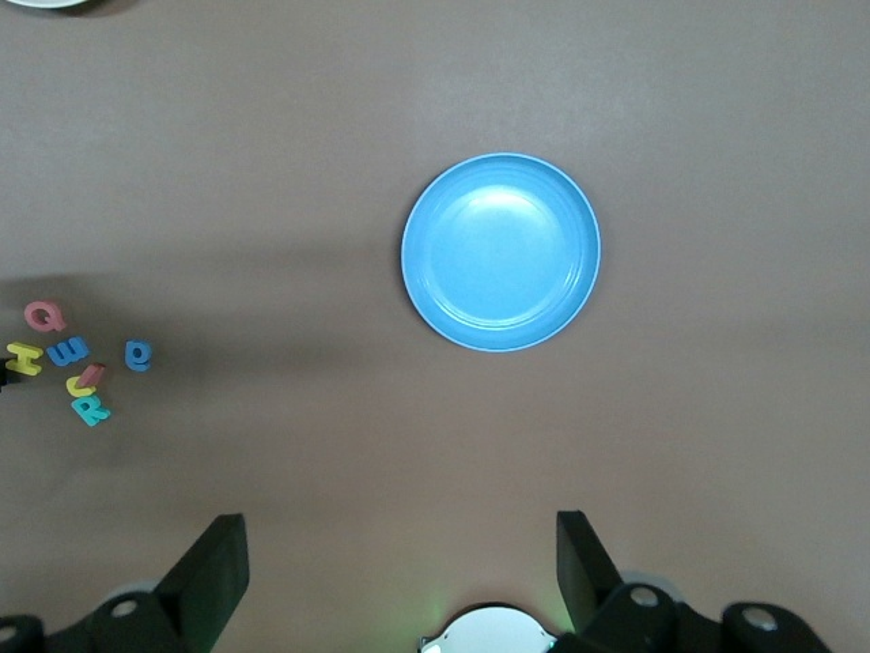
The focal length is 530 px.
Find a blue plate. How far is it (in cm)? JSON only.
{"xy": [502, 252], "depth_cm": 53.9}
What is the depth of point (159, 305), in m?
0.549
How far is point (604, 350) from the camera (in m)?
0.576
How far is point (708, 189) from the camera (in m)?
0.529
